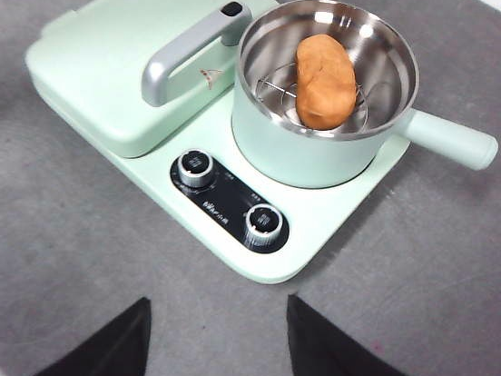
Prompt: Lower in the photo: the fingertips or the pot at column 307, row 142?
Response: the fingertips

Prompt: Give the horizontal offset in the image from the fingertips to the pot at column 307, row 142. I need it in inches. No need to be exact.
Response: 3 in right

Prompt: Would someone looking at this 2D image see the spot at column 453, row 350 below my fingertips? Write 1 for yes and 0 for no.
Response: 1

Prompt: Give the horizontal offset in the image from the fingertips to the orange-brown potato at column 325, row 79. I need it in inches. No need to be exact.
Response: 4 in right

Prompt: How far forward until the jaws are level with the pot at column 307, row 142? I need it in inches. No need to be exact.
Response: 9 in

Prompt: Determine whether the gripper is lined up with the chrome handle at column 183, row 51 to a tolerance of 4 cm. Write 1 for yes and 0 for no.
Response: 0

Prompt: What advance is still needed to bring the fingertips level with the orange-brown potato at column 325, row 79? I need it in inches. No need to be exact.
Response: 10 in

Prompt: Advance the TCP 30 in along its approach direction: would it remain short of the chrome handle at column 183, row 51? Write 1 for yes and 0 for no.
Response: 0

